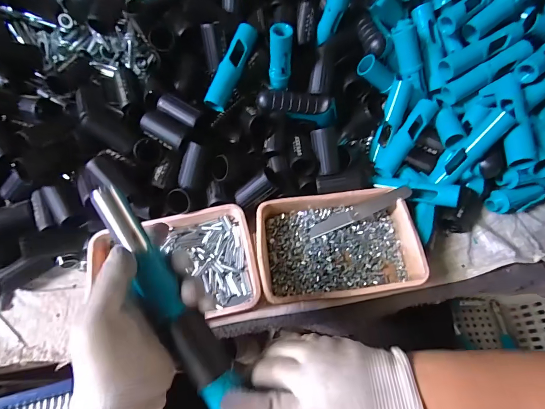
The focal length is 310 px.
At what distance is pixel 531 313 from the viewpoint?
864mm

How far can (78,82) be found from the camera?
446 mm

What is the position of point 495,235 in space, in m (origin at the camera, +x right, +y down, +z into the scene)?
(0.317, 0.044, 0.445)

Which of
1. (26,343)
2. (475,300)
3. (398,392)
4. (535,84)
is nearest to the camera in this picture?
(398,392)

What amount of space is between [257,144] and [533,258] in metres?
0.408

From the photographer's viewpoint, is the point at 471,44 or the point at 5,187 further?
the point at 471,44

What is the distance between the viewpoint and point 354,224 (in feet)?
1.449

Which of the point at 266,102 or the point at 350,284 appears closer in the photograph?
the point at 350,284

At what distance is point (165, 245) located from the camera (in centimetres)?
41.2

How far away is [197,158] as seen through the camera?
400mm

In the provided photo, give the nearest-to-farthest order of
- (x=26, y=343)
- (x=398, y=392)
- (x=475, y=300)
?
(x=398, y=392) → (x=26, y=343) → (x=475, y=300)

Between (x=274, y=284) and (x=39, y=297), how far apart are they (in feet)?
0.991

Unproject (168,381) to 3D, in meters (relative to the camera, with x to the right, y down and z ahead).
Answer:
(-0.080, 0.136, 0.239)

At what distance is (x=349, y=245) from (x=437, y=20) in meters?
0.350

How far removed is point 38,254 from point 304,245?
33.6 centimetres

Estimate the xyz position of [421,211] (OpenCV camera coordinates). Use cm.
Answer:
(20.5, 1.0, 43.2)

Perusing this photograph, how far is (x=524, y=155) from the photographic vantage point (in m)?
0.388

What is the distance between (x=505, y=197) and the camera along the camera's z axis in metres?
0.440

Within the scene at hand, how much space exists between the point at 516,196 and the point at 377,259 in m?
0.237

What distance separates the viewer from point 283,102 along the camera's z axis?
17.82 inches

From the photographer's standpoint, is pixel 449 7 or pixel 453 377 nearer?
pixel 453 377

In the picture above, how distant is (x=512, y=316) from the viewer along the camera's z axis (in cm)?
90.5

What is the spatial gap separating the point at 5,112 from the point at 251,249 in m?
0.436
